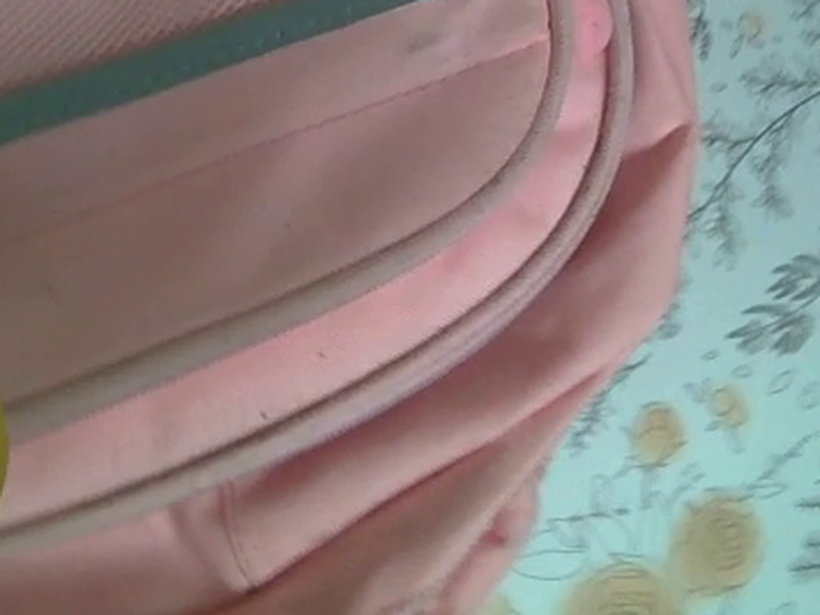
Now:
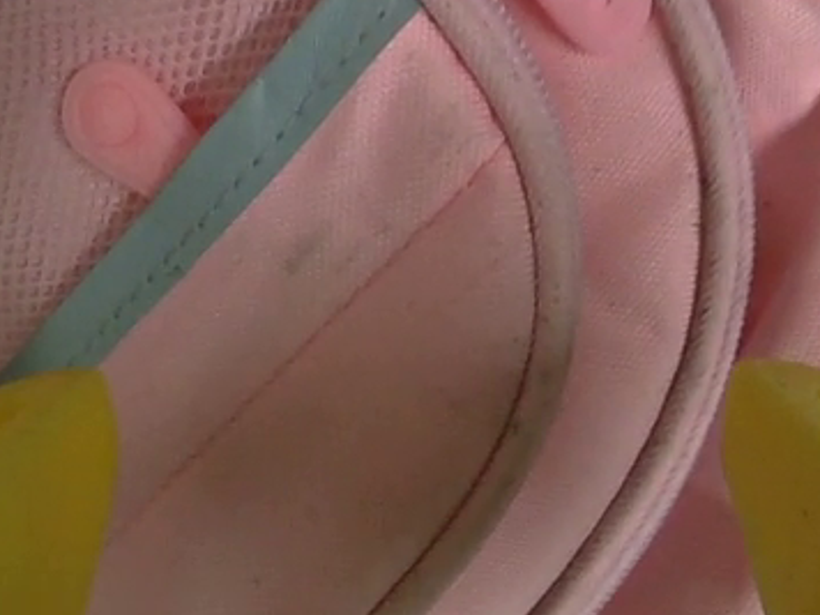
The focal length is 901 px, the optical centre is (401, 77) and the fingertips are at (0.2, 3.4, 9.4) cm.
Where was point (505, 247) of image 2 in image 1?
[529, 87]
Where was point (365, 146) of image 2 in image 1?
[483, 4]
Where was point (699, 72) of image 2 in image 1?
[618, 87]
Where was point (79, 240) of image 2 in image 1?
out of view
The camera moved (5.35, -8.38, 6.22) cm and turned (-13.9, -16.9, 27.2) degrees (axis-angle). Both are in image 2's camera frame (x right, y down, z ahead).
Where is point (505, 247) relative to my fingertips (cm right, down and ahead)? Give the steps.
Match in image 1: (529, 87)
Lens distortion: small
Corrected for the turn = (529, 87) rotated by (13.9, 16.9, -27.2) degrees = (755, -274)
Disparity in y = -274 - 247 = -521 px
Pixels from centre = -274 - 77 = -351 px
Depth = (focal length * move down - pixels from centre * move ahead) / disparity = (901 * (-8.38) - (-351) * 6.22) / (-521) = (-7550.38 - (-2183.22)) / (-521) = -5367.16 / (-521) = 10.3 cm
Right of the camera = (x - centre x) * depth / focal length = (505 - 401) * 10.3 / 901 = 1.2 cm
Down from the camera = (y - centre y) * depth / focal length = (247 - 77) * 10.3 / 901 = 1.9 cm
Offset = (right, down, depth) - fingertips = (1.2, 1.9, 10.3) - (0.2, 3.4, 9.4) = (1.0, -1.5, 0.9) cm
Between the fingers? maybe
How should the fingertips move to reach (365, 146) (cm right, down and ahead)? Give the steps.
Match in image 1: (483, 4)
Lens distortion: small
Corrected for the turn = (483, 4) rotated by (13.9, 16.9, -27.2) degrees = (665, -333)
Disparity in y = -333 - 146 = -479 px
Pixels from centre = -333 - 77 = -410 px
Depth = (focal length * move down - pixels from centre * move ahead) / disparity = (901 * (-8.38) - (-410) * 6.22) / (-479) = (-7550.38 - (-2550.2)) / (-479) = -5000.18 / (-479) = 10.4 cm
Right of the camera = (x - centre x) * depth / focal length = (365 - 401) * 10.4 / 901 = -0.4 cm
Down from the camera = (y - centre y) * depth / focal length = (146 - 77) * 10.4 / 901 = 0.8 cm
Offset = (right, down, depth) - fingertips = (-0.4, 0.8, 10.4) - (0.2, 3.4, 9.4) = (-0.6, -2.6, 1.0) cm
Between the fingers? no
